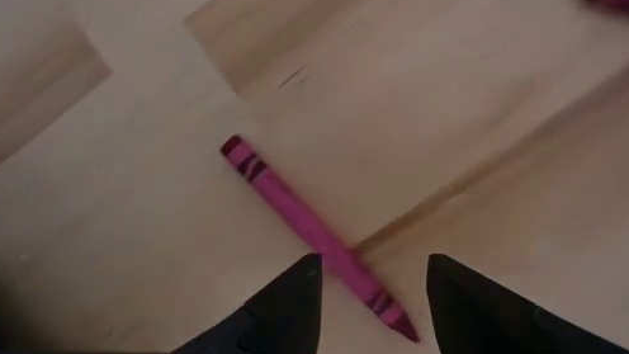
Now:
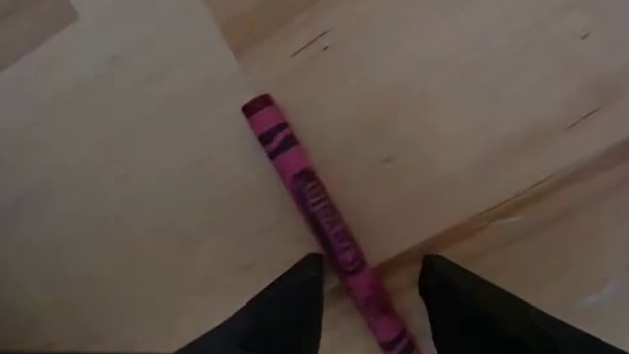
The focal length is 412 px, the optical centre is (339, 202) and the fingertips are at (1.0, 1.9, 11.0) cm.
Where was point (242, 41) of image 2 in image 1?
[240, 81]
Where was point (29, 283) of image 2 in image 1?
[83, 284]
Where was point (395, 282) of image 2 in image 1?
[371, 257]
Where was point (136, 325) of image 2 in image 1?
[167, 311]
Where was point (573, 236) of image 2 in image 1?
[502, 209]
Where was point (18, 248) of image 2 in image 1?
[73, 257]
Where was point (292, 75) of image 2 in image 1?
[279, 102]
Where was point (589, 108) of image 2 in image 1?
[504, 108]
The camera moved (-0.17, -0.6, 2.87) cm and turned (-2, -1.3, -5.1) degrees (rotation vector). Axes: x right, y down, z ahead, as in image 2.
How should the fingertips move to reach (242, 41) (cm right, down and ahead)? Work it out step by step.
Same point in image 1: (240, 81)
Lens distortion: small
With the camera's turn undone = (240, 81) rotated by (2, 1.3, 5.1) degrees = (261, 58)
Shift in x = 261 − 242 = 19 px
Pixels from centre = 261 − 339 = -78 px
Depth = (focal length × move right − pixels from centre × move ahead) / shift = (412 × (-0.17) − (-78) × 2.87) / 19 = (-70.04 − (-223.86)) / 19 = 153.82 / 19 = 8.1 cm
Right of the camera = (x − centre x) × depth / focal length = (242 − 339) × 8.1 / 412 = -1.9 cm
Down from the camera = (y − centre y) × depth / focal length = (41 − 202) × 8.1 / 412 = -3.2 cm
From the fingertips = (right, down, depth) − fingertips = (-1.9, -3.2, 8.1) − (1.0, 1.9, 11.0) = (-2.9, -5.1, -2.9) cm
Is that point where the fingertips would close? no
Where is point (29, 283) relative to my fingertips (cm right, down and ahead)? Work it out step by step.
Same point in image 1: (83, 284)
Lens distortion: small
With the camera's turn undone = (83, 284) rotated by (2, 1.3, 5.1) degrees = (92, 246)
Shift in x = 92 − 29 = 63 px
Pixels from centre = 92 − 339 = -247 px
Depth = (focal length × move right − pixels from centre × move ahead) / shift = (412 × (-0.17) − (-247) × 2.87) / 63 = (-70.04 − (-708.89)) / 63 = 638.85 / 63 = 10.1 cm
Right of the camera = (x − centre x) × depth / focal length = (29 − 339) × 10.1 / 412 = -7.6 cm
Down from the camera = (y − centre y) × depth / focal length = (283 − 202) × 10.1 / 412 = 2.0 cm
From the fingertips = (right, down, depth) − fingertips = (-7.6, 2.0, 10.1) − (1.0, 1.9, 11.0) = (-8.6, 0.1, -0.9) cm
Is that point where the fingertips would close? no
